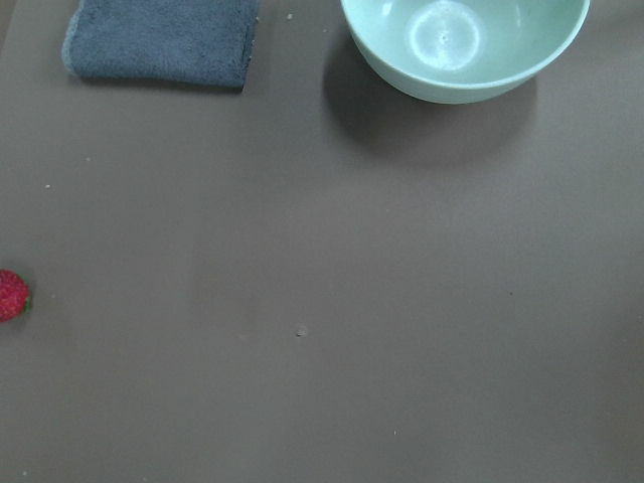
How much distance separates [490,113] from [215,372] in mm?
233

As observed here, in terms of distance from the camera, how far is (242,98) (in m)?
0.309

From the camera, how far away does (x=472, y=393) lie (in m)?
0.263

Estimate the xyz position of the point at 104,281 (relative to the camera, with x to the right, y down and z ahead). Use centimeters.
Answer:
(-13.7, 2.6, 29.1)

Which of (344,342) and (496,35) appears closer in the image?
(344,342)

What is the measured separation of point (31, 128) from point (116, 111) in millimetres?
60

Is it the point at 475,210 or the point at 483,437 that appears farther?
the point at 475,210

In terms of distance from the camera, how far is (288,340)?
27.6 cm

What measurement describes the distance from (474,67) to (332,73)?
9.0 centimetres

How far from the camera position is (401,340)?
27.1 centimetres

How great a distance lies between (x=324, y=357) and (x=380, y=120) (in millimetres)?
153

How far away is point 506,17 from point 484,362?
0.213 metres

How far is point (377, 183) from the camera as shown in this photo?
291mm

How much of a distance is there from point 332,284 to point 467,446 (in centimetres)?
11.7

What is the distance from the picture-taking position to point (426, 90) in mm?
251

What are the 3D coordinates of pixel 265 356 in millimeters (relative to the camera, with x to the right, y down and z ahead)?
(-34, 69, 275)

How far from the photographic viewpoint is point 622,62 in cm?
29.5

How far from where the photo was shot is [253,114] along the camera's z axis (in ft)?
1.004

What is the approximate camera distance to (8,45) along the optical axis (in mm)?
330

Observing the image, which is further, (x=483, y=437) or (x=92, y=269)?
(x=92, y=269)

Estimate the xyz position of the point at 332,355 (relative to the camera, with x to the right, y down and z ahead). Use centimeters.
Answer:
(0.5, 6.8, 27.2)
